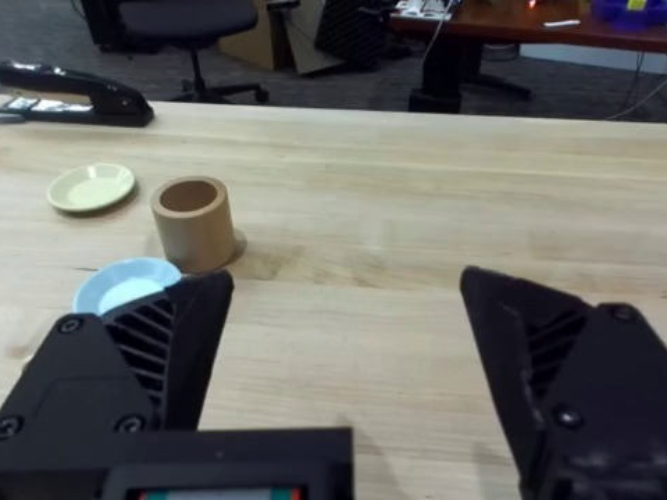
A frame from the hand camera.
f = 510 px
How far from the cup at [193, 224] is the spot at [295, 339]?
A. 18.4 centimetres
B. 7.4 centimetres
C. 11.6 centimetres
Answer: C.
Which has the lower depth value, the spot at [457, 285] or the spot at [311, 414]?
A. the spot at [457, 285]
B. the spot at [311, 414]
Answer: B.
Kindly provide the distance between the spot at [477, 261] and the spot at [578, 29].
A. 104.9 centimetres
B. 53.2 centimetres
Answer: A.
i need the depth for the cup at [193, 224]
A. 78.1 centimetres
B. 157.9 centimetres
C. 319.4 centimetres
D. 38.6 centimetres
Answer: D.
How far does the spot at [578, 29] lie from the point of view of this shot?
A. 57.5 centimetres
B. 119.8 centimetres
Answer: B.
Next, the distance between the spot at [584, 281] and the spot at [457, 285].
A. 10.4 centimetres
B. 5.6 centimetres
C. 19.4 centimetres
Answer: A.
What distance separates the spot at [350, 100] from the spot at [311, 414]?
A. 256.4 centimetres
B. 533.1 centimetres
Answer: A.
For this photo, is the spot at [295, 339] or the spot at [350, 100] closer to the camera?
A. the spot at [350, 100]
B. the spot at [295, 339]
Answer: B.
